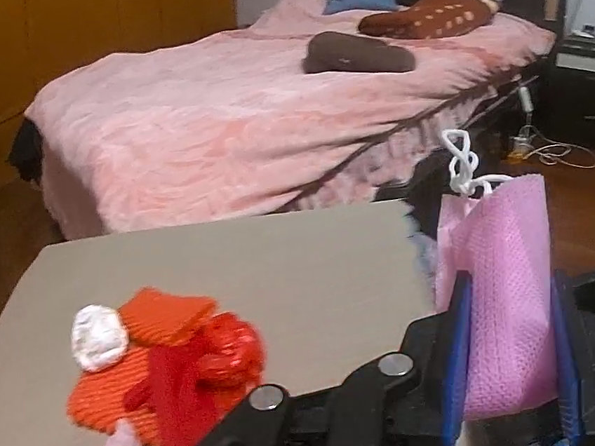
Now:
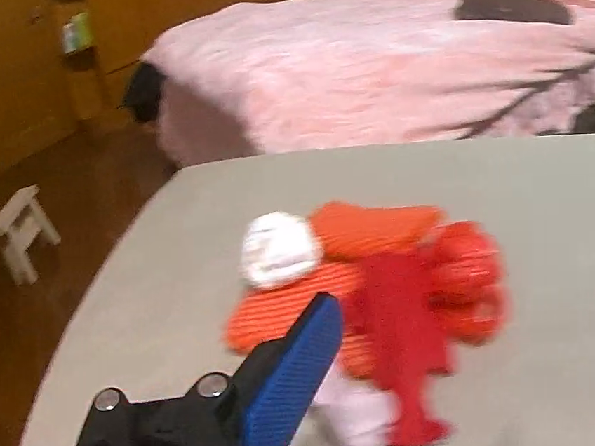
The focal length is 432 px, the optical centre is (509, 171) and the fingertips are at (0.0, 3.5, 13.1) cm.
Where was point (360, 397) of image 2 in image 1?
out of view
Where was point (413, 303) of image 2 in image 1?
[187, 387]
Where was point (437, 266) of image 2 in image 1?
[201, 356]
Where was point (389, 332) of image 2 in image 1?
[163, 412]
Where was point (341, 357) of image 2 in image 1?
[139, 432]
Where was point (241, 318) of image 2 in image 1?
[76, 396]
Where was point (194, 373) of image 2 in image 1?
[46, 444]
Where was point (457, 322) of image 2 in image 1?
[227, 402]
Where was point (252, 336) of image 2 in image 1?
[83, 412]
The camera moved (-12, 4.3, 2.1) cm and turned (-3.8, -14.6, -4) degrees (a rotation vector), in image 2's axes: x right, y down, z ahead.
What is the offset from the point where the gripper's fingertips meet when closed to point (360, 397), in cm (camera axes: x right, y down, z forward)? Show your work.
Same point in image 1: out of view, so can't triangulate
Depth ~ 19.0 cm
Right of the camera ~ -7.6 cm
Down from the camera ~ 11.6 cm
Offset = (right, down, depth) - fingertips = (-7.6, 11.6, 19.0) - (0.0, 3.5, 13.1) = (-7.6, 8.1, 5.9) cm
Between the fingers? no
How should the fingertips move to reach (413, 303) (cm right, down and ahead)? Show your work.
Same point in image 1: (187, 387)
Lens distortion: too large to triangulate
Depth ~ 24.4 cm
Right of the camera ~ -5.7 cm
Down from the camera ~ 7.8 cm
Offset = (right, down, depth) - fingertips = (-5.7, 7.8, 24.4) - (0.0, 3.5, 13.1) = (-5.7, 4.3, 11.3) cm
Between the fingers? no
